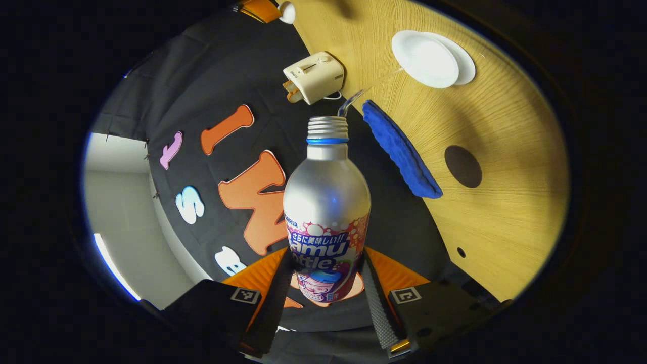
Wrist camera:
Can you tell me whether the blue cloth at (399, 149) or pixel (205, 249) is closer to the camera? The blue cloth at (399, 149).
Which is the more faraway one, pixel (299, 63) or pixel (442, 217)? Pixel (442, 217).
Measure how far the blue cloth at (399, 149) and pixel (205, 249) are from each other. About 98.7 cm.
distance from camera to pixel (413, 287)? About 6.2 cm.
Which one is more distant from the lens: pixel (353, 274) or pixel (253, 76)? Pixel (253, 76).
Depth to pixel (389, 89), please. About 27.1 cm.
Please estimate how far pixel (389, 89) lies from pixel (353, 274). About 37.4 cm.
